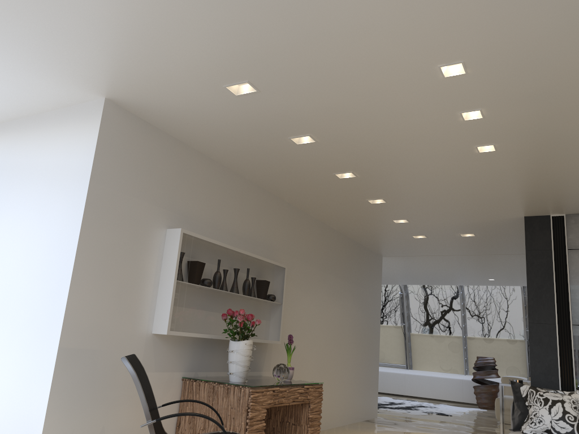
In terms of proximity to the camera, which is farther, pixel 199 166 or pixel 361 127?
pixel 199 166

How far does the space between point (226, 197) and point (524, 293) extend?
33.5 feet

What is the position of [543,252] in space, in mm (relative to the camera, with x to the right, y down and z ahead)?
(3072, 427, 6061)

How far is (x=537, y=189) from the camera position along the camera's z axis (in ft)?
17.3

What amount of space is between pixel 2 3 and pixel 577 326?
6.19 m

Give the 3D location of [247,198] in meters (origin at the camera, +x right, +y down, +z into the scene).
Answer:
(-0.47, -0.21, 5.70)

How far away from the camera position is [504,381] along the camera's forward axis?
1043cm

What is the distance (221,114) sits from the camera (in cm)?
412

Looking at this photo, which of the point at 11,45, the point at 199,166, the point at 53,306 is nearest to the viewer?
the point at 11,45

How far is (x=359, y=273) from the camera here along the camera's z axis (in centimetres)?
853

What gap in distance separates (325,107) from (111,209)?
187 cm

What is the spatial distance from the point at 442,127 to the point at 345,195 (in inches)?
82.1

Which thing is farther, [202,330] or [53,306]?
[202,330]

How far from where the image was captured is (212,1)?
109 inches

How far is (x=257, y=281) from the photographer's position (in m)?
5.47

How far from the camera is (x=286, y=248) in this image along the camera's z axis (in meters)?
6.40

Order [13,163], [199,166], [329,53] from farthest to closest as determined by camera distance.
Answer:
[199,166] → [13,163] → [329,53]

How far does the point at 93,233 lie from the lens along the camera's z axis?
382 centimetres

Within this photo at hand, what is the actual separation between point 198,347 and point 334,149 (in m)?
2.29

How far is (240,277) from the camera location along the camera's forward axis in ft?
17.0

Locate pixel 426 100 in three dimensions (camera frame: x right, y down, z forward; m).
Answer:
(1.00, -0.84, 3.64)

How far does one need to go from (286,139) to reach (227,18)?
1716 millimetres

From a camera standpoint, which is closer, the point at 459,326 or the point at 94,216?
the point at 94,216
